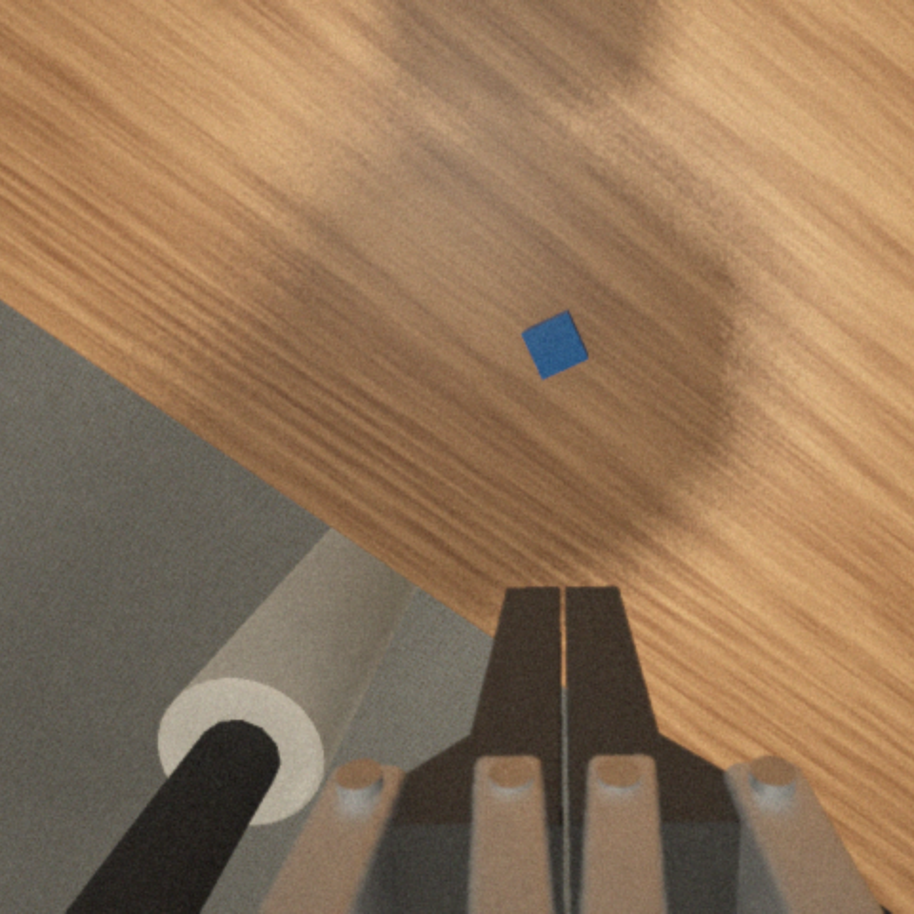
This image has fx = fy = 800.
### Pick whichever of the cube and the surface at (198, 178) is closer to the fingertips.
The cube

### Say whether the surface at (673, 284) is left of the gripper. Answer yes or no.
No

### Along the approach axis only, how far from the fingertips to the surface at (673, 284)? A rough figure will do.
266 mm

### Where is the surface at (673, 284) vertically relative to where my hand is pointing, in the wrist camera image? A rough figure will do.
Up: 25 mm

